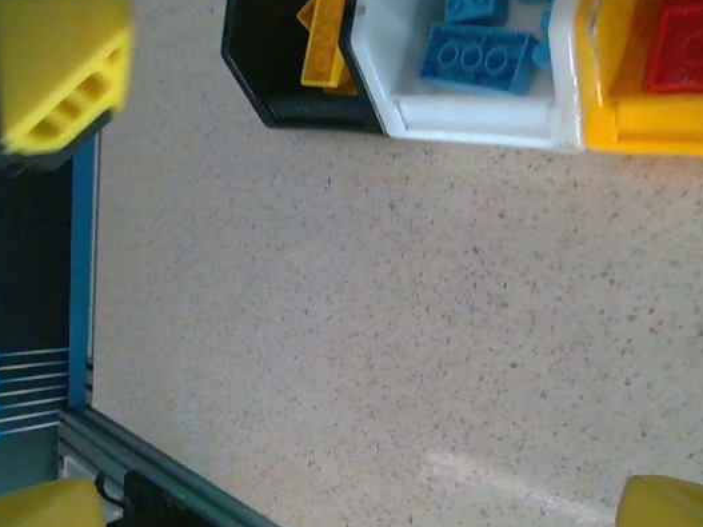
Question: Work out the camera-relative left/right, up/down and forward/back move that takes the blue brick @ [464, 56] to the spot where the blue lego @ [468, 7] is. Measure in cm. Round it.
Answer: right 0, up 3 and forward 0

Question: is a 6 cm opening between the fingers too small for the blue brick @ [464, 56]?
Answer: no

